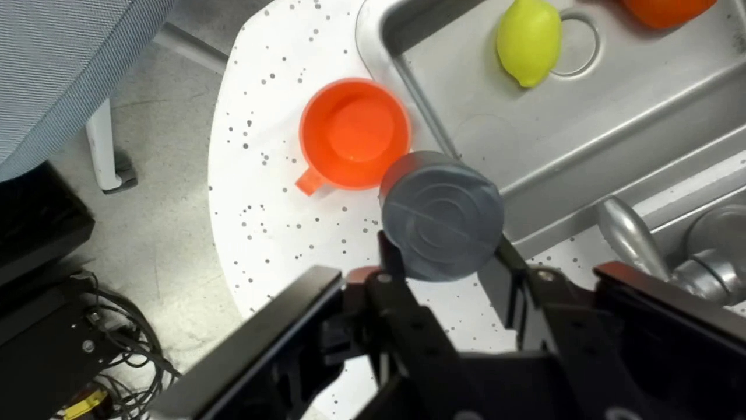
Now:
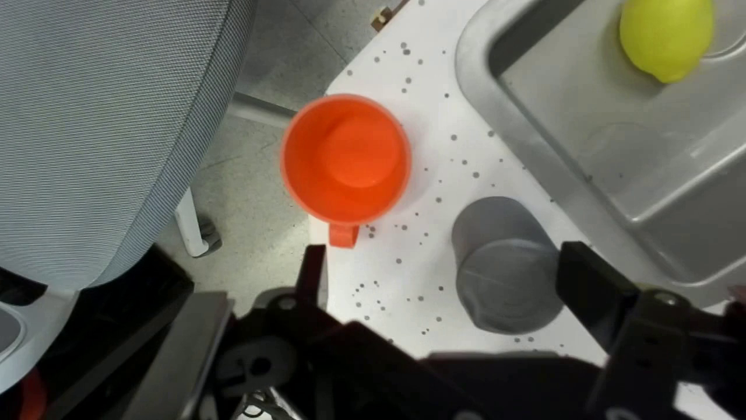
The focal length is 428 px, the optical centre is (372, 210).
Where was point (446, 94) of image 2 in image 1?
[345, 50]
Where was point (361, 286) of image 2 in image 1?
[249, 207]
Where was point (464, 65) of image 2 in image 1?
[362, 28]
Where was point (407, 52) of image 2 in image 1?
[318, 6]
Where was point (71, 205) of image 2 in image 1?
out of view
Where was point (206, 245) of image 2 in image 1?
[119, 180]
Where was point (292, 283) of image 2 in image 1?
[201, 238]
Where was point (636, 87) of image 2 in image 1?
[505, 87]
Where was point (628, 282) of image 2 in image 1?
on the gripper
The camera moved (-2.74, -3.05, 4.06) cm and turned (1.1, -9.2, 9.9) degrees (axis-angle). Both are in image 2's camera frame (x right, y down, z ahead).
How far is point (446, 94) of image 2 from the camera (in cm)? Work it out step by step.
Same point in image 1: (345, 50)
Lens distortion: small
Corrected for the turn = (345, 50) rotated by (-1.1, 9.2, -9.9) degrees = (387, 61)
Shift in x = 387 - 446 = -59 px
Pixels from centre = 387 - 372 = 15 px
Depth = (focal length * move right - pixels from centre * move ahead) / shift = (428 * (-2.74) - 15 * 4.06) / (-59) = (-1172.72 - 60.9) / (-59) = -1233.62 / (-59) = 20.9 cm
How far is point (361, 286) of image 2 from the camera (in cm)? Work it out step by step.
Same point in image 1: (249, 207)
Lens distortion: small
Corrected for the turn = (249, 207) rotated by (-1.1, 9.2, -9.9) degrees = (322, 230)
Shift in y = 230 - 286 = -56 px
Pixels from centre = 230 - 210 = 20 px
Depth = (focal length * move down - pixels from centre * move ahead) / shift = (428 * (-3.05) - 20 * 4.06) / (-56) = (-1305.4 - 81.2) / (-56) = -1386.6 / (-56) = 24.8 cm
